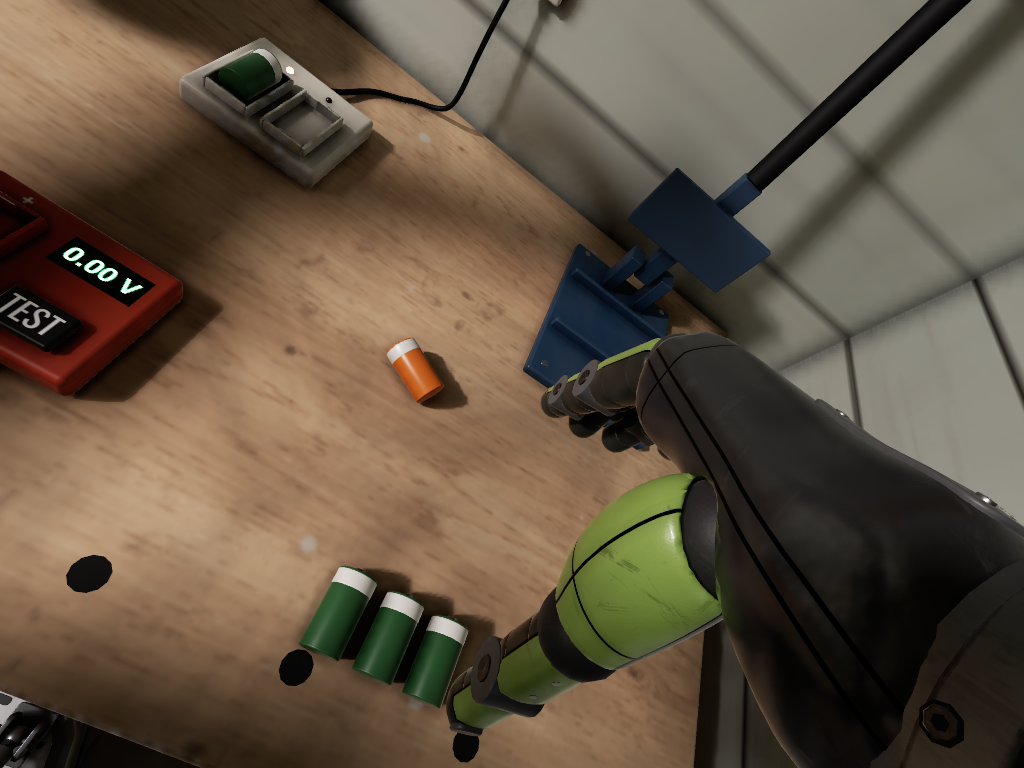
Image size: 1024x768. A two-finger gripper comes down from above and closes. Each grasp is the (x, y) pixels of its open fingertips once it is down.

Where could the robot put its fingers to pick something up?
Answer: [[370, 387], [441, 358]]

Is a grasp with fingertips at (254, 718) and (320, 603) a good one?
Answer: No

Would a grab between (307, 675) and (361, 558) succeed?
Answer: Yes

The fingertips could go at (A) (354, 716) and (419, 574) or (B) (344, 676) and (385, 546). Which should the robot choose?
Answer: A

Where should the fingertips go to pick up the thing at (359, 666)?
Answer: [[361, 716], [405, 567]]

